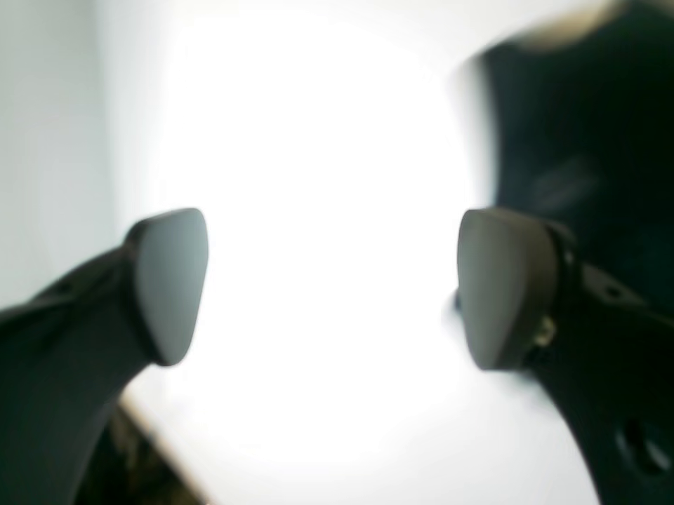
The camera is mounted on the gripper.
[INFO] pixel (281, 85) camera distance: 28.5 cm.
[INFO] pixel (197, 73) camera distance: 35.1 cm.
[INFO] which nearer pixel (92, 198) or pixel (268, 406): Pixel (268, 406).
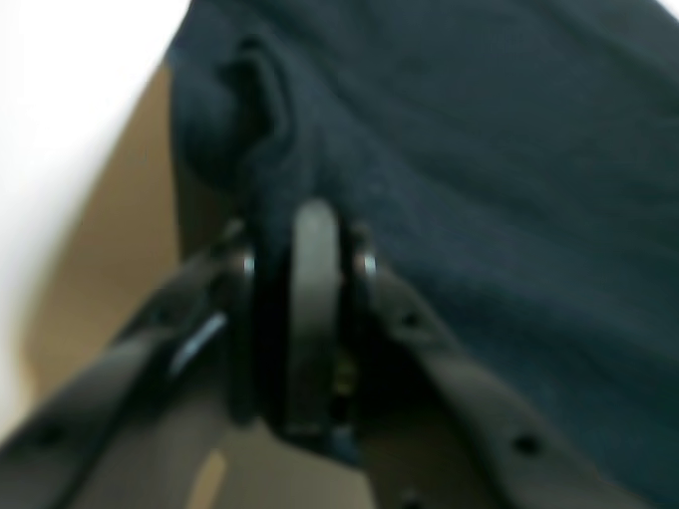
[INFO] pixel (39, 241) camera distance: 15.7 cm.
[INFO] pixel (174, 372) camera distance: 7.5 cm.
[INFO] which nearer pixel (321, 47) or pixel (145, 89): Pixel (145, 89).
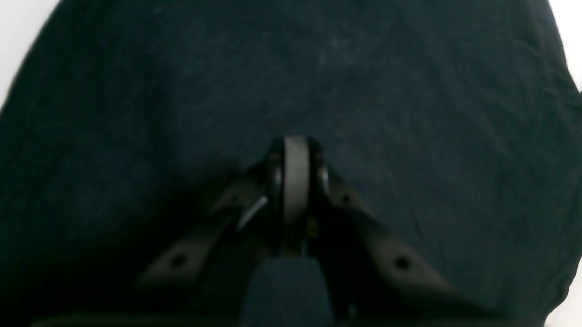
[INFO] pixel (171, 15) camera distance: 11.9 cm.
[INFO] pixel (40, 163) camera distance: 10.4 cm.
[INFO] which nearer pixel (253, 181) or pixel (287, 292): Pixel (253, 181).
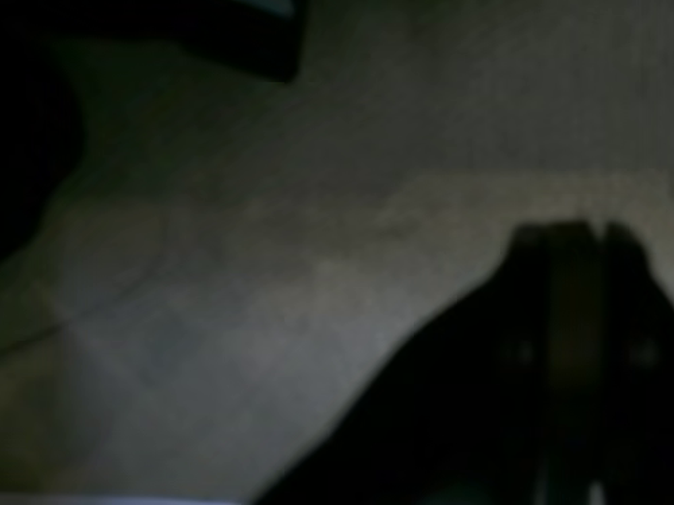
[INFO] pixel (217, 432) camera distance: 108.4 cm.
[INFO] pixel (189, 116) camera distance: 77.0 cm.
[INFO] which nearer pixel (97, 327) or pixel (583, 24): Pixel (583, 24).
